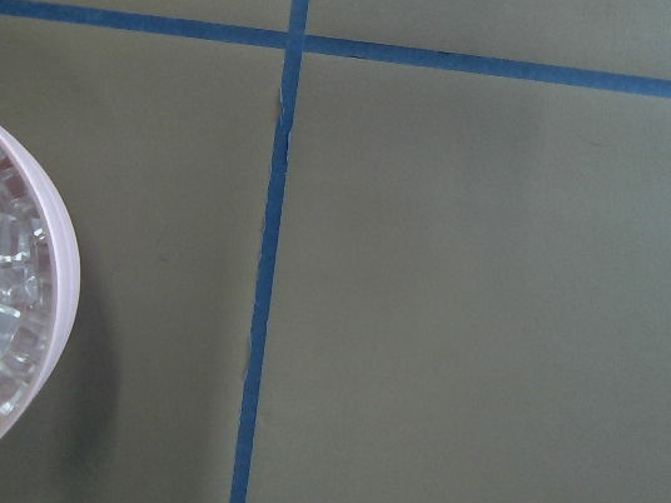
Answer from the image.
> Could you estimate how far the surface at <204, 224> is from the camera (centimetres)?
34.8 cm
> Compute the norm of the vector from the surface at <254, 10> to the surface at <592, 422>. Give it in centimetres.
32.4 cm
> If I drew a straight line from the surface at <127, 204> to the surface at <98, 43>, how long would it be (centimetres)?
9.7 cm
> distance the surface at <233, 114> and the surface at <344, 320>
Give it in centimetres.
14.2 cm
